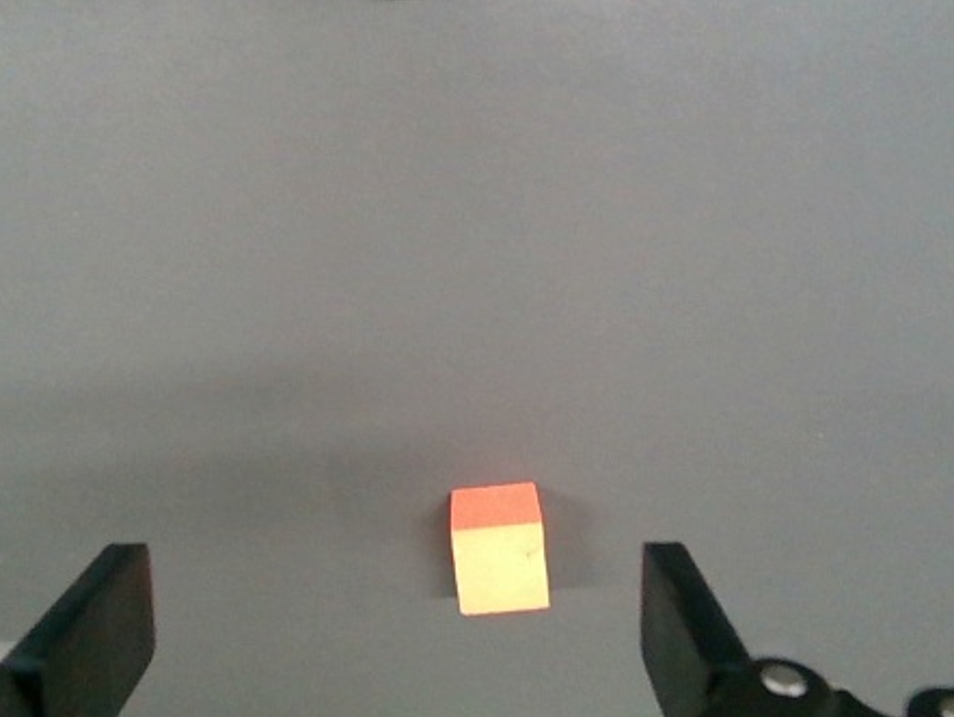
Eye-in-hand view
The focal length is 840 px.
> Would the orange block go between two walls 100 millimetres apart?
yes
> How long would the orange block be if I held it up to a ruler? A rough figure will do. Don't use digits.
eighty-three millimetres
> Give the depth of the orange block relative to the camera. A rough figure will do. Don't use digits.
five hundred fifty-eight millimetres
